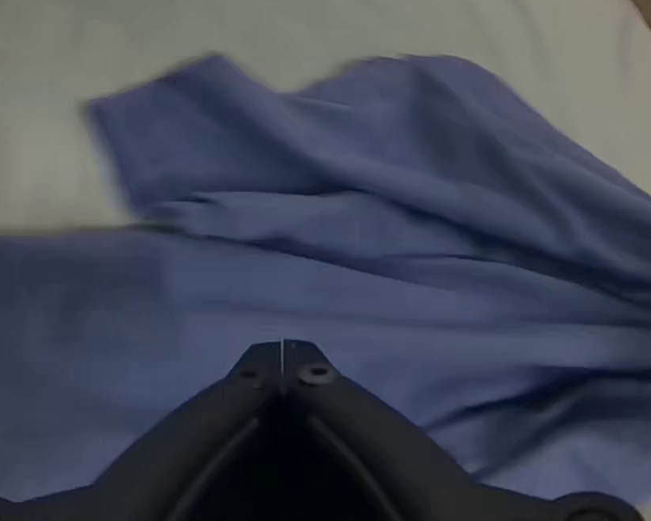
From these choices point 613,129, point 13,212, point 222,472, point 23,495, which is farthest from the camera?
point 613,129

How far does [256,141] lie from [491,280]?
0.468 feet

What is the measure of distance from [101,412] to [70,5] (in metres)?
0.228

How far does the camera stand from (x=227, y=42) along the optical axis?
24.3 cm

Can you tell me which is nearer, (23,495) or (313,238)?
(23,495)

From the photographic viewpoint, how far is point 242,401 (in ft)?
0.293

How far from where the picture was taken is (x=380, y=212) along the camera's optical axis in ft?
0.741

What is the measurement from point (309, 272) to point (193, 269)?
52mm

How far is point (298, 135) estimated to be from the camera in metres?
0.218

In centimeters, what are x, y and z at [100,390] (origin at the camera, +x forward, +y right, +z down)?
(16.4, -8.7, 5.6)

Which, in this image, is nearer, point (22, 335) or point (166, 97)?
point (22, 335)

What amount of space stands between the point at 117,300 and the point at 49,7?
7.34 inches

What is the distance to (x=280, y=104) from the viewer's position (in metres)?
0.223

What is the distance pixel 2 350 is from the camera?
6.07 inches

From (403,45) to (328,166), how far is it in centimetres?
14.4

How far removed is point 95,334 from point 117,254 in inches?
1.38

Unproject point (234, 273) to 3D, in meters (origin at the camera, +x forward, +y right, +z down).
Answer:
(0.193, -0.039, 0.006)

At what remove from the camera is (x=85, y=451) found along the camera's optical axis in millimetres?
155

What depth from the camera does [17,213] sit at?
0.563 feet

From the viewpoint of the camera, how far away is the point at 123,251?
0.587ft

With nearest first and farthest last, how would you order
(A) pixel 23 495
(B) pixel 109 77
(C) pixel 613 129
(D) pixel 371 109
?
(A) pixel 23 495 → (B) pixel 109 77 → (D) pixel 371 109 → (C) pixel 613 129

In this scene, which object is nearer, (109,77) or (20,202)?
(20,202)

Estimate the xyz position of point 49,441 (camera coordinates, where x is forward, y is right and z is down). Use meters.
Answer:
(0.151, -0.105, 0.078)
